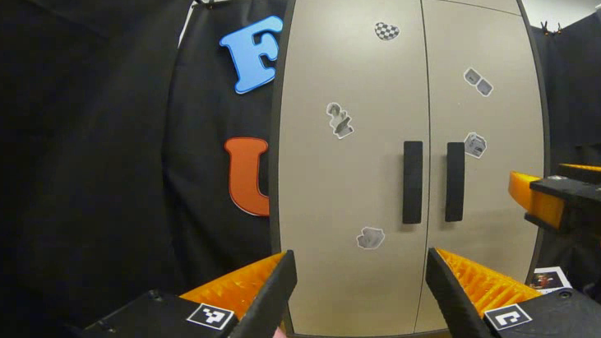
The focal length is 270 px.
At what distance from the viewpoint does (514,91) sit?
340 millimetres

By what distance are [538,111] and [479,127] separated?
14.7 centimetres

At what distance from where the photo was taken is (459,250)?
37.3 cm

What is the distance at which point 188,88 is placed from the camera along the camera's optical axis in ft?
2.936

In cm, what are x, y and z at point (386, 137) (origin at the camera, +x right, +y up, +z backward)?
(13.2, 5.4, -38.4)

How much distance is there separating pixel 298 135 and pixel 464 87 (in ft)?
0.961

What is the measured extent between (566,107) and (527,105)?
2.820 feet

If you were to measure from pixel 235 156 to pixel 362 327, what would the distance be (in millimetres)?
710

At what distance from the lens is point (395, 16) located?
37.4 centimetres

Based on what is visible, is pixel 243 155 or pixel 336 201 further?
pixel 243 155

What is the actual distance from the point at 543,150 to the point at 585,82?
2.871 feet

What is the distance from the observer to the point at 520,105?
1.110ft

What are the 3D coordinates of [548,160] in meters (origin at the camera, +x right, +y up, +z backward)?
(0.441, 0.001, -0.319)

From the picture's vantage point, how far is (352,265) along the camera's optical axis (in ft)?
1.336

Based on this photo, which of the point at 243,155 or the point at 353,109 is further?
the point at 243,155

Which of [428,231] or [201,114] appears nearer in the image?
[428,231]

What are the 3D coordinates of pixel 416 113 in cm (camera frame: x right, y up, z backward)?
(17.9, 9.7, -37.3)

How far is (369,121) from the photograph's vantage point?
0.388m

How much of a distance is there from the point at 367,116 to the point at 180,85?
79.9 centimetres

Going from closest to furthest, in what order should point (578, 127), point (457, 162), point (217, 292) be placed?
1. point (217, 292)
2. point (457, 162)
3. point (578, 127)

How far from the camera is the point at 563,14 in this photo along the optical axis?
0.882 metres

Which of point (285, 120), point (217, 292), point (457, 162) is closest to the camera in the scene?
point (217, 292)

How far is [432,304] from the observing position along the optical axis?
390mm
